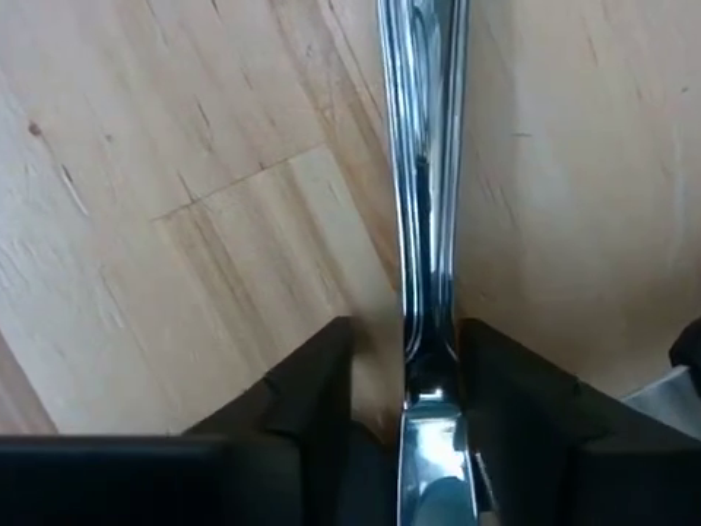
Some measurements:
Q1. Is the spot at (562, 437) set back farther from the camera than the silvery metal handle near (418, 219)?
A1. No.

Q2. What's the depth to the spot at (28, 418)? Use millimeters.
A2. Around 102 millimeters.

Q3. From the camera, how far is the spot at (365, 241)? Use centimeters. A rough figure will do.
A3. The camera is 10 centimeters from the spot at (365, 241).

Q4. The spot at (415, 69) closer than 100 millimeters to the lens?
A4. Yes.

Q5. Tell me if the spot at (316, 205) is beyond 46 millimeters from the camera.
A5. Yes.

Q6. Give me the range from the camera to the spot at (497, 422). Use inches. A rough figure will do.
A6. 3 inches, roughly.

